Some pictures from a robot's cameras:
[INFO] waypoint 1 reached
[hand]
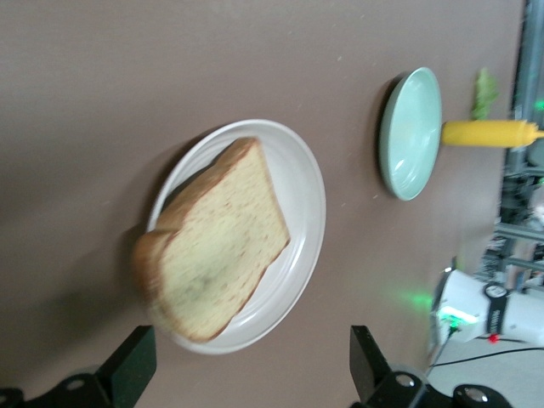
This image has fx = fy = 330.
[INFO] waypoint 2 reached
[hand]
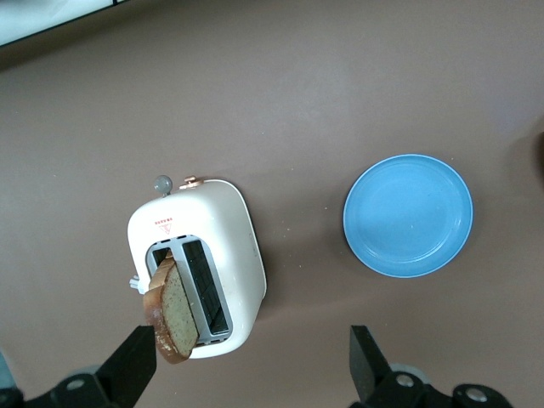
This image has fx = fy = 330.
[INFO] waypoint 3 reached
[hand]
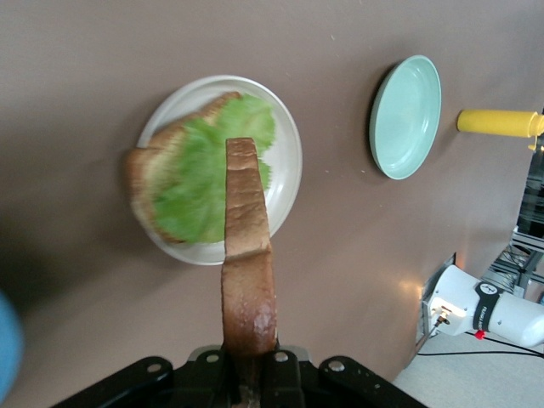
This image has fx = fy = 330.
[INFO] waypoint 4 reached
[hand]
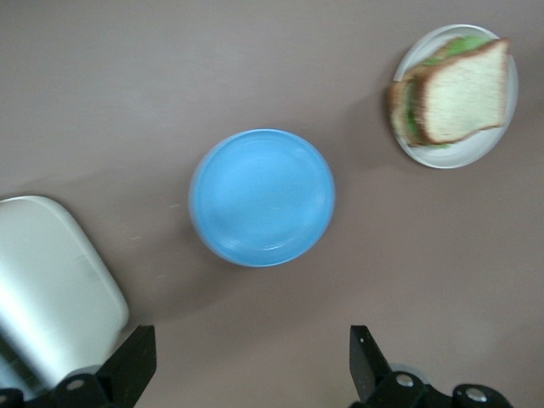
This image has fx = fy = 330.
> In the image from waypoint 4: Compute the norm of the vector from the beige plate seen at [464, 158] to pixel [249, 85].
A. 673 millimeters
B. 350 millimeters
B. 350 millimeters
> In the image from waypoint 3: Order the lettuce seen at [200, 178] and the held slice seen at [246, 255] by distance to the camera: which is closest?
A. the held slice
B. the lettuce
A. the held slice
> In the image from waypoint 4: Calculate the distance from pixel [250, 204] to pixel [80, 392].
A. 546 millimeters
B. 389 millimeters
B. 389 millimeters
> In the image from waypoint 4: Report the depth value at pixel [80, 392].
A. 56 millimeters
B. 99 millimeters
B. 99 millimeters
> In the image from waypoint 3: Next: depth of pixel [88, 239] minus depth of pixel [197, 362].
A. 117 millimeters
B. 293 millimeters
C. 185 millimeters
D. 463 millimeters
C. 185 millimeters
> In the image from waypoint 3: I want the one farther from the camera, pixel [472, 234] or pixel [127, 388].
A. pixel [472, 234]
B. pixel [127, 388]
A. pixel [472, 234]
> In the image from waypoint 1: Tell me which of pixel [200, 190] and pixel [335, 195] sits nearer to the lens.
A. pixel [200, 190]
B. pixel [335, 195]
A. pixel [200, 190]
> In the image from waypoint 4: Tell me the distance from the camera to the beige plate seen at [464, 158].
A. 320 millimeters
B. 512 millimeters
B. 512 millimeters
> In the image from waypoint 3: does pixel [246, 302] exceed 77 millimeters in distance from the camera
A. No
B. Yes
B. Yes
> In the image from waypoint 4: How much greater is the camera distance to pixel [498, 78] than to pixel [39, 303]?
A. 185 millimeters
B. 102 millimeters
B. 102 millimeters
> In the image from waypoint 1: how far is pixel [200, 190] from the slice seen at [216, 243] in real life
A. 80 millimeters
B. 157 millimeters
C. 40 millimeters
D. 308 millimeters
C. 40 millimeters
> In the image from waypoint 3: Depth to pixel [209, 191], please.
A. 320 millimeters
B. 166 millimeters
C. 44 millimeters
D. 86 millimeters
A. 320 millimeters
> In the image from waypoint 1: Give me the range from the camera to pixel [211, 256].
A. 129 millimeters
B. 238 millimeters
B. 238 millimeters
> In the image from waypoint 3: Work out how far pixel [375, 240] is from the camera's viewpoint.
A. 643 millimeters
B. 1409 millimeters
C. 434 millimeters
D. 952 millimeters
A. 643 millimeters
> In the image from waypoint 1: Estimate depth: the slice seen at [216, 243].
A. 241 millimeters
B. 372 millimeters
A. 241 millimeters
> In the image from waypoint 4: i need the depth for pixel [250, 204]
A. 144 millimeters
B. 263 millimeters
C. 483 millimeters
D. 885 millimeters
C. 483 millimeters
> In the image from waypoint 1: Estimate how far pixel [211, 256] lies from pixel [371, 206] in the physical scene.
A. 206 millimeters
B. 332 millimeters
B. 332 millimeters
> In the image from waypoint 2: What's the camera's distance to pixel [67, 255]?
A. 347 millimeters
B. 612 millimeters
B. 612 millimeters
